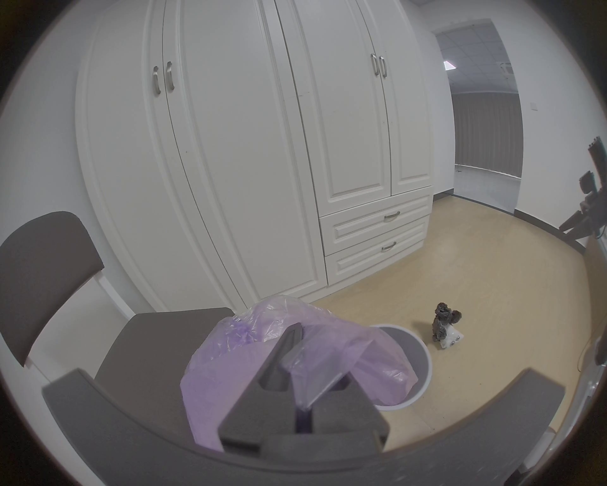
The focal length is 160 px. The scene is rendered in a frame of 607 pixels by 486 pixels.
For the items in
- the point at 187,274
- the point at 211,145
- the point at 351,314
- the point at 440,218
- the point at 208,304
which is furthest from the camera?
the point at 440,218

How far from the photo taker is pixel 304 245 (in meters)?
0.66

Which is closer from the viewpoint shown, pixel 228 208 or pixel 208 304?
pixel 228 208

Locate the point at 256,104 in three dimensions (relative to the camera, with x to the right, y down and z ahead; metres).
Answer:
(-0.143, -0.423, 0.394)

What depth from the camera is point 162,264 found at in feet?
1.58

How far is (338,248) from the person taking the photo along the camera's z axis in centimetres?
72.7

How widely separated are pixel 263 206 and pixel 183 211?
26.4 centimetres

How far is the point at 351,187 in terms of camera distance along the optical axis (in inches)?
24.70

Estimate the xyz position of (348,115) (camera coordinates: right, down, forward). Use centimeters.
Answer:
(16.5, -47.1, 49.8)

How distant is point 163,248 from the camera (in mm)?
463

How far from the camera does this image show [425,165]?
72.6 cm

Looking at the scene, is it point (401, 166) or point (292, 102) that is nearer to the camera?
point (292, 102)

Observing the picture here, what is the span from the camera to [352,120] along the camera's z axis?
0.51m

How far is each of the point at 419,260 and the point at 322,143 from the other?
3.000 ft

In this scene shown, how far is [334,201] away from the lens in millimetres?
626

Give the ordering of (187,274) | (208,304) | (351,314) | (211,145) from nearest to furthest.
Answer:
1. (211,145)
2. (187,274)
3. (208,304)
4. (351,314)

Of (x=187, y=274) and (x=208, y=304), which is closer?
(x=187, y=274)

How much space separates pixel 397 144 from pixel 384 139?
0.281 ft

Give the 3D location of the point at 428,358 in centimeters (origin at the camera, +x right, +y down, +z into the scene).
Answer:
(30.1, 27.5, 28.1)

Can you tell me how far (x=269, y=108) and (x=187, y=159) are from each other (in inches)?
11.55

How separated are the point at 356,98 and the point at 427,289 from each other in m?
0.94

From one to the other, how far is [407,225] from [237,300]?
975mm

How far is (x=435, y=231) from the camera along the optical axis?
1.15m
